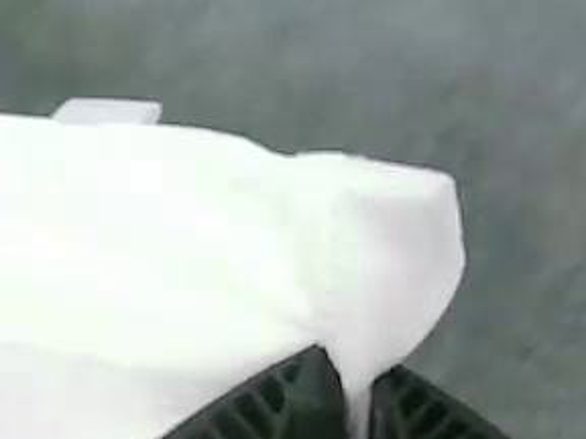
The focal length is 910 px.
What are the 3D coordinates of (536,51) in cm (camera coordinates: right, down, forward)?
(11.0, -7.6, 40.7)

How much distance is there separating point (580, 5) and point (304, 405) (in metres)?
0.350

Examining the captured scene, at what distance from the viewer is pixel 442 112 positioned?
0.388m

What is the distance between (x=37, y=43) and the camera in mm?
349

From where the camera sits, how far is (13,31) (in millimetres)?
347

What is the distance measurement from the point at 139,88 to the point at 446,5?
0.139m

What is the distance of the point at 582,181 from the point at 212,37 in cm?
17.3

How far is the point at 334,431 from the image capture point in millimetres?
123

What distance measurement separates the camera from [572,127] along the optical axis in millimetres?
405

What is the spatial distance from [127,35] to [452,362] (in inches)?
7.08

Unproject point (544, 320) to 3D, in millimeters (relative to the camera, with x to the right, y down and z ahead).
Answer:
(107, 43, 382)

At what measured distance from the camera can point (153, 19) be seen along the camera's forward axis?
0.362m

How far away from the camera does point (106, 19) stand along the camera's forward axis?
357 mm

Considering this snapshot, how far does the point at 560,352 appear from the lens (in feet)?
1.248

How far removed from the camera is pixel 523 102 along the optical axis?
15.75 inches

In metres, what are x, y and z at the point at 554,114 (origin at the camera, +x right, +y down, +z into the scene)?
(0.118, -0.048, 0.403)

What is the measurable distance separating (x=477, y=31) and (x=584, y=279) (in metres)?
0.120

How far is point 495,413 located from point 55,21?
0.227 metres
